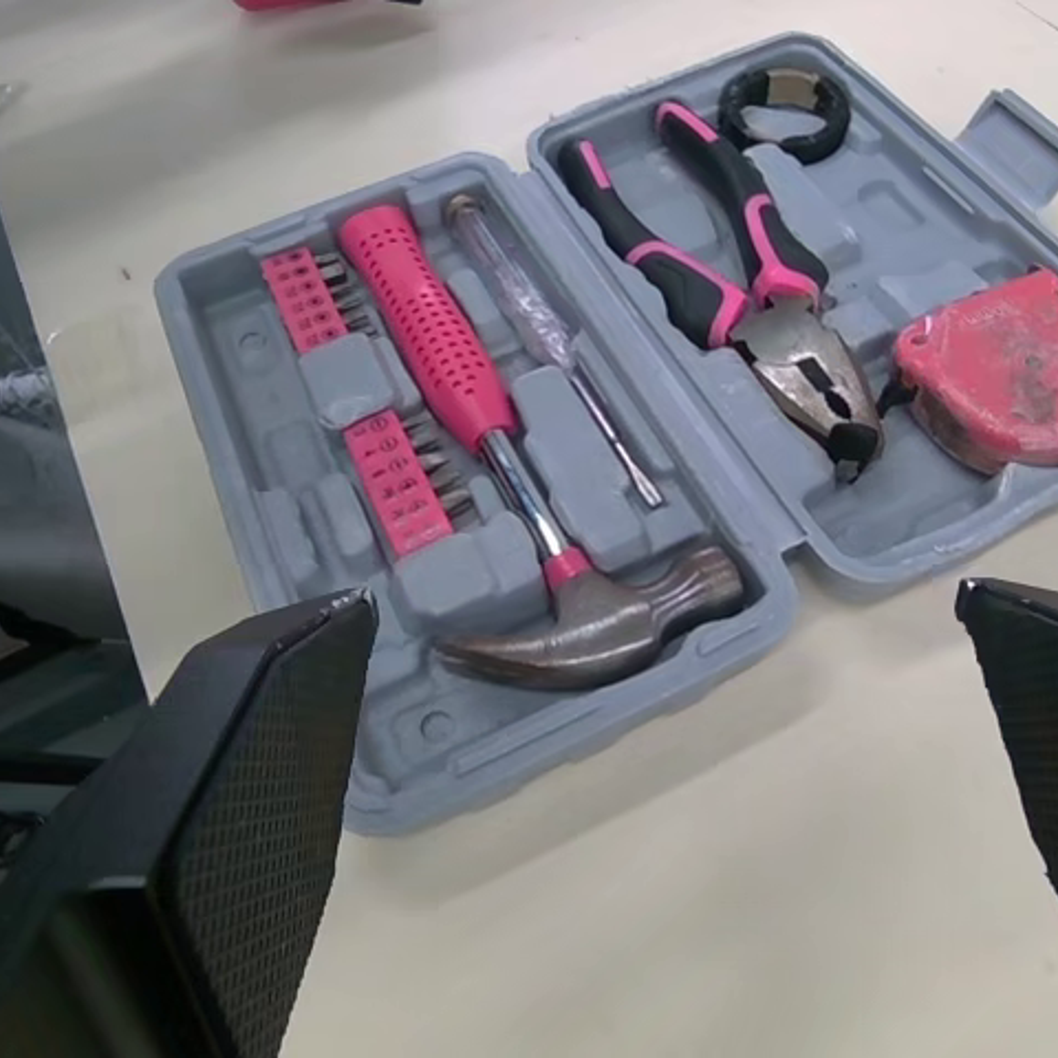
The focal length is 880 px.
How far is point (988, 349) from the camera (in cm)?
23.5
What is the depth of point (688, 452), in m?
0.228
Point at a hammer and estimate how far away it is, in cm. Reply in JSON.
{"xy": [611, 629], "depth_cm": 20.7}
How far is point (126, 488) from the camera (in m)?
0.268
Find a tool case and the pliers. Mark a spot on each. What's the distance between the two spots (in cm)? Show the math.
Tool case: at (920, 221), depth ≈ 28.4 cm
Pliers: at (803, 362), depth ≈ 24.3 cm
Offset across the image ≈ 7.3 cm
Depth offset = 28.4 − 24.3 = 4.1 cm
Distance = √(offset across the image² + depth offset²) = √(7.3² + 4.1²) = 8.4 cm
